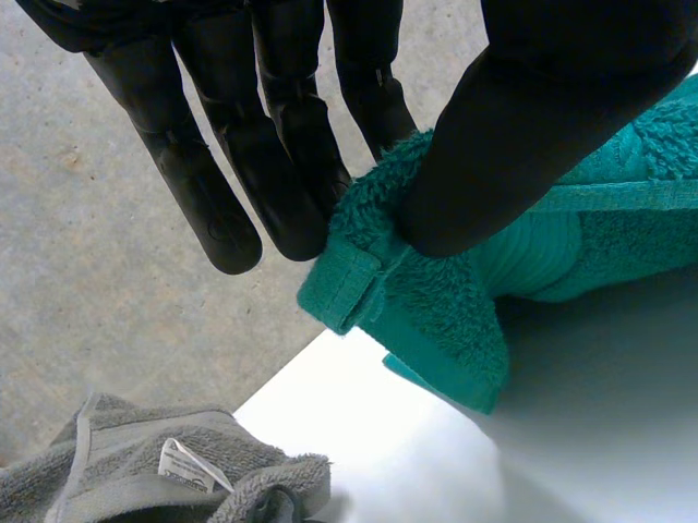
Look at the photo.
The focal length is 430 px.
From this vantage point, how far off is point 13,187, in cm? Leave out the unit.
54.2
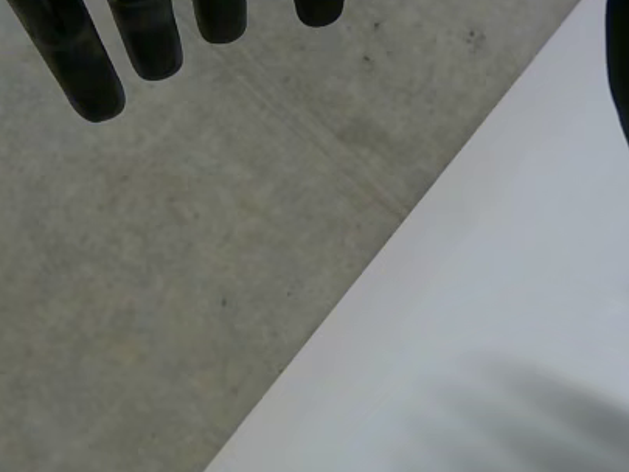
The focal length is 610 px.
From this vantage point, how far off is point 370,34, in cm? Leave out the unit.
68.6
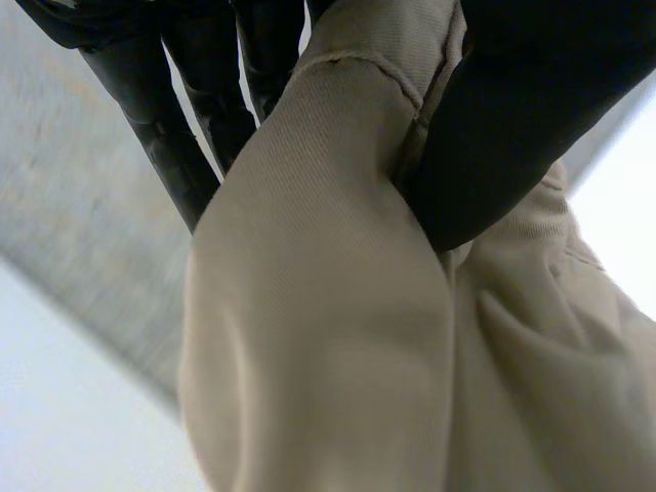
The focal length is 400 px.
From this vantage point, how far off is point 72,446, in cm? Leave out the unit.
45.9
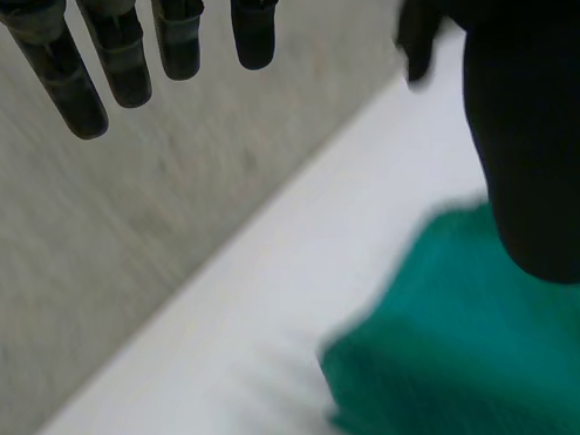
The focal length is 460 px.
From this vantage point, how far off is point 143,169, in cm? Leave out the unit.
62.8
